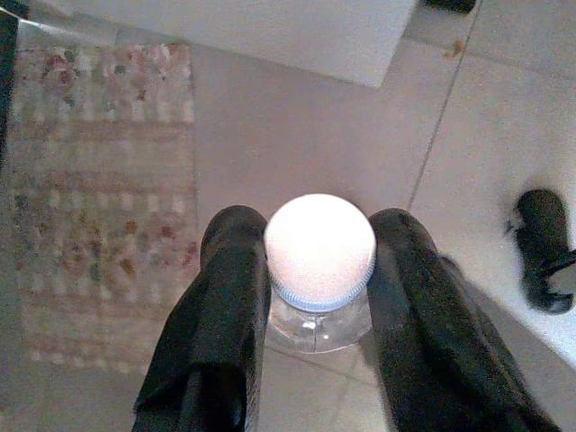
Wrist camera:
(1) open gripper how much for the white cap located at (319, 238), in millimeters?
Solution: 25mm
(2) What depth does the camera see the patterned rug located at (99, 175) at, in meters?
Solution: 0.691m
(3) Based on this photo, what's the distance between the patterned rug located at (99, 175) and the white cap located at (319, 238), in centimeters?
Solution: 71.4cm
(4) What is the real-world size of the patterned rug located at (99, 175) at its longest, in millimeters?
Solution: 629mm
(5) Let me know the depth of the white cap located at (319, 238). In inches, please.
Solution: 3.3in
